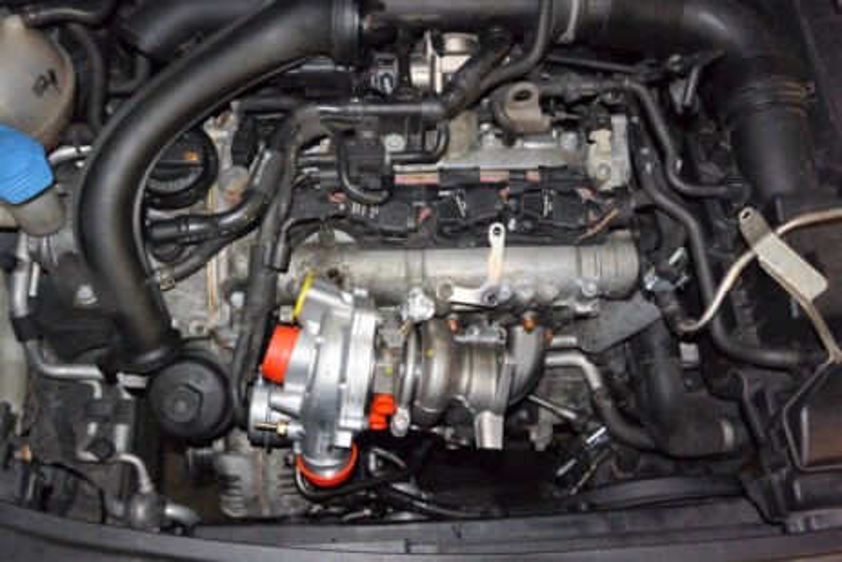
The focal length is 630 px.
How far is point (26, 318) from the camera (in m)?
0.646
